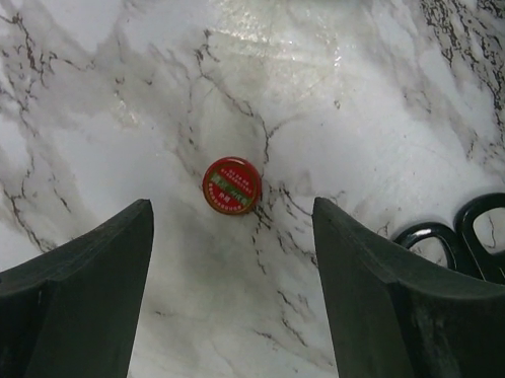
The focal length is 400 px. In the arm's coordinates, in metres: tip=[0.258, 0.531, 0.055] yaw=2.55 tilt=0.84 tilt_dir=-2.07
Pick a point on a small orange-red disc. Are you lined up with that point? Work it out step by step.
Small orange-red disc: at (230, 181)
Spot straight below the gripper: (240, 198)
Gap right in the image: about -0.004 m
Gap up in the image: about 0.008 m
Image right, in the arm's axes = (cos(yaw), sin(yaw)) = (cos(2.55), sin(2.55)) = (-0.830, 0.558)
Image up, in the arm's axes = (-sin(yaw), cos(yaw)) = (-0.558, -0.830)
Move = gap right * image right + gap up * image up = -0.004 * (-0.830, 0.558) + 0.008 * (-0.558, -0.830) = (-0.001, -0.009) m
Target = tip + move = (0.258, 0.531) + (-0.001, -0.009) = (0.257, 0.522) m
Length of the move = sqrt((-0.001)^2 + (-0.009)^2) = 0.009 m
Lined up (within 0.02 m)? 0.009 < 0.02, so yes
